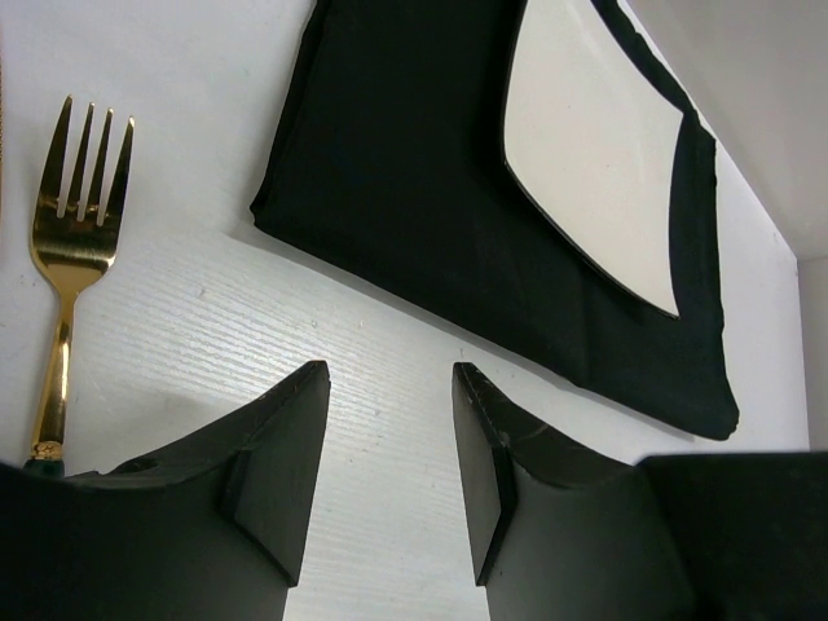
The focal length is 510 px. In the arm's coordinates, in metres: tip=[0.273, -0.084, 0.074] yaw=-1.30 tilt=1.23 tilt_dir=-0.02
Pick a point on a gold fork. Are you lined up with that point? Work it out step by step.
Gold fork: pixel (71, 247)
Where the gripper would land, going straight down: (289, 391)
Gap right in the picture ≈ -0.080 m
Gap up in the picture ≈ 0.041 m
Picture right, in the arm's axes = (cos(yaw), sin(yaw)) = (cos(-1.30), sin(-1.30)) = (0.267, -0.964)
Picture up, in the arm's axes = (-sin(yaw), cos(yaw)) = (0.964, 0.267)
Move = gap right × picture right + gap up × picture up = -0.080 × (0.267, -0.964) + 0.041 × (0.964, 0.267) = (0.018, 0.088) m
New position = tip + move = (0.273, -0.084) + (0.018, 0.088) = (0.291, 0.004) m
Distance to move = √(0.018² + 0.088²) = 0.090 m
Lined up (within 0.02 m)? 0.090 ≥ 0.02, so no
